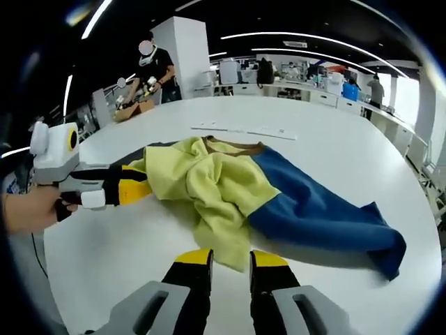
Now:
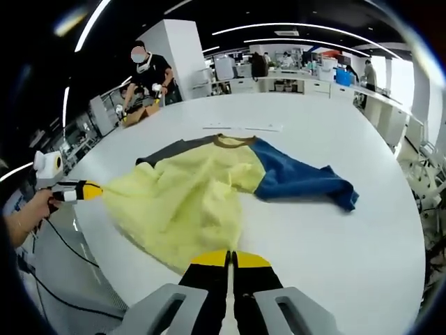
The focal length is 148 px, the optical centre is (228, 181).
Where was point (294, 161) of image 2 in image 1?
[323, 190]
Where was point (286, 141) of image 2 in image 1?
[305, 154]
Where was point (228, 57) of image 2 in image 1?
[235, 61]
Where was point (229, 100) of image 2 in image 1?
[232, 102]
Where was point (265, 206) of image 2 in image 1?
hidden
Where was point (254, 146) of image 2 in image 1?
[259, 157]
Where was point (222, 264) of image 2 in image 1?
on the gripper
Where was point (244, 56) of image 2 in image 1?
[250, 65]
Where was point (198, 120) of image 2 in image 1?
[189, 119]
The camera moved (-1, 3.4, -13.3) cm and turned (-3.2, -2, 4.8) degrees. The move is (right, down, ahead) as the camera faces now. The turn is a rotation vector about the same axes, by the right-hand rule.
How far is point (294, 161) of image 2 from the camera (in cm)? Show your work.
In image 1: (323, 190)
Lens distortion: too large to triangulate
Depth by eye ≈ 30.7 cm
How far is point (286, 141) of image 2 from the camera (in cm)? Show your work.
In image 1: (305, 154)
Lens distortion: too large to triangulate
Depth by eye ≈ 37.9 cm
